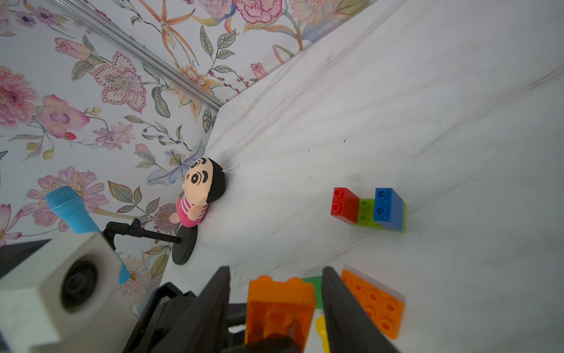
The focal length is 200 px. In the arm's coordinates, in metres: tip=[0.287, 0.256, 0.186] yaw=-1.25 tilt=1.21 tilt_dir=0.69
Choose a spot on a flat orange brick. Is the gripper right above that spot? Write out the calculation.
Flat orange brick: at (374, 301)
Spot straight below the gripper: (388, 298)
Error right in the picture ~ -0.014 m
Error up in the picture ~ -0.002 m
Picture right, in the arm's axes = (cos(yaw), sin(yaw)) = (cos(-1.25), sin(-1.25)) = (0.315, -0.949)
Picture up, in the arm's axes = (-sin(yaw), cos(yaw)) = (0.949, 0.315)
Move = error right * picture right + error up * picture up = -0.014 * (0.315, -0.949) + (-0.002) * (0.949, 0.315) = (-0.006, 0.013) m
Target = tip + move = (0.287, 0.256) + (-0.006, 0.013) = (0.281, 0.269) m
Distance to move = sqrt((-0.006)**2 + 0.013**2) = 0.014 m
Lined up (within 0.02 m)? 0.014 < 0.02, so yes
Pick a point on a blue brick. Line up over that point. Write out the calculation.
Blue brick: at (388, 210)
Spot straight below the gripper: (388, 298)
Error right in the picture ~ 0.031 m
Error up in the picture ~ 0.064 m
Picture right, in the arm's axes = (cos(yaw), sin(yaw)) = (cos(-1.25), sin(-1.25)) = (0.315, -0.949)
Picture up, in the arm's axes = (-sin(yaw), cos(yaw)) = (0.949, 0.315)
Move = error right * picture right + error up * picture up = 0.031 * (0.315, -0.949) + 0.064 * (0.949, 0.315) = (0.071, -0.009) m
Target = tip + move = (0.287, 0.256) + (0.071, -0.009) = (0.358, 0.247) m
Distance to move = sqrt(0.071**2 + (-0.009)**2) = 0.072 m
Lined up before the move (within 0.02 m)? 0.072 >= 0.02, so no
